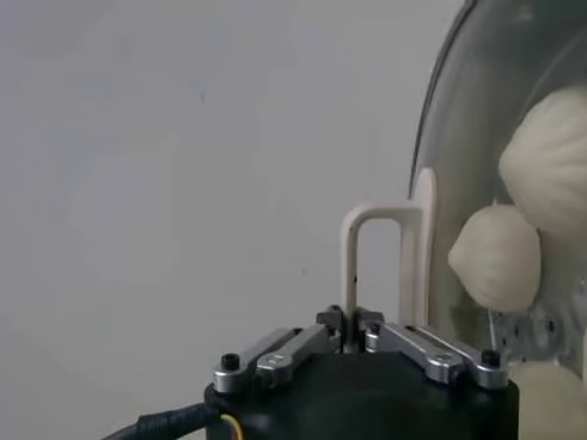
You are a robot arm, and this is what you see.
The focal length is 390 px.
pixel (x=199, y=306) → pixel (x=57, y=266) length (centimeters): 20.0
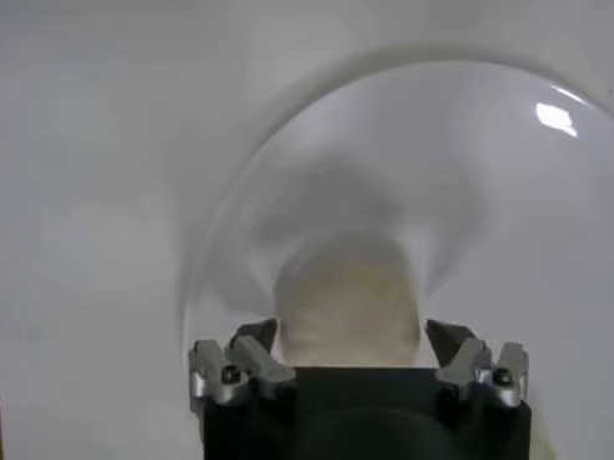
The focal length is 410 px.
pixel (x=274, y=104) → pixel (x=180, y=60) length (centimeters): 6.1
